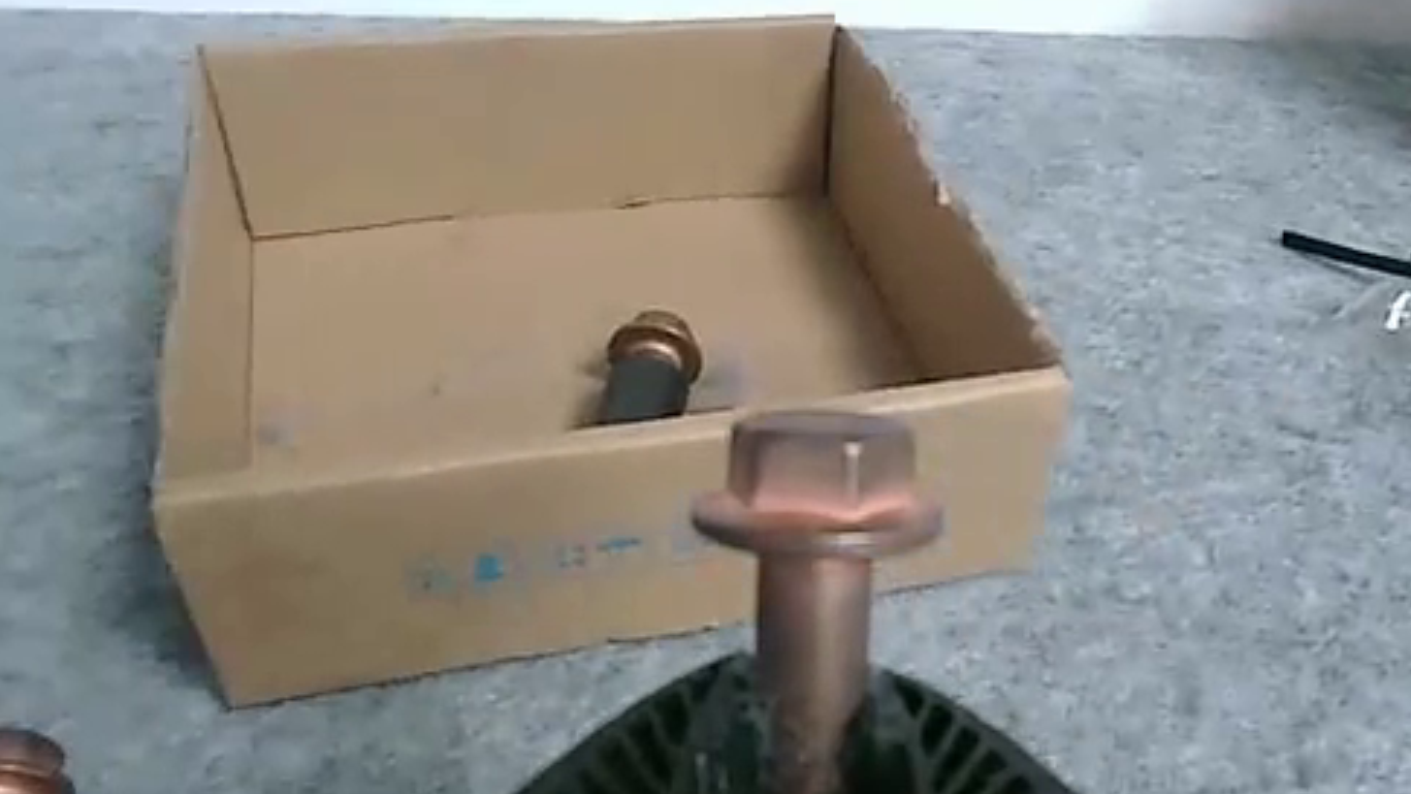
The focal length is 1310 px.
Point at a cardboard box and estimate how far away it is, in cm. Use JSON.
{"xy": [600, 545], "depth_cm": 22.5}
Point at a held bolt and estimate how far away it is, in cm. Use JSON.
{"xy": [816, 495], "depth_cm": 11.1}
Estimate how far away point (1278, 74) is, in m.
0.452
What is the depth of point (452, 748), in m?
0.226
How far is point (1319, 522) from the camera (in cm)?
28.9
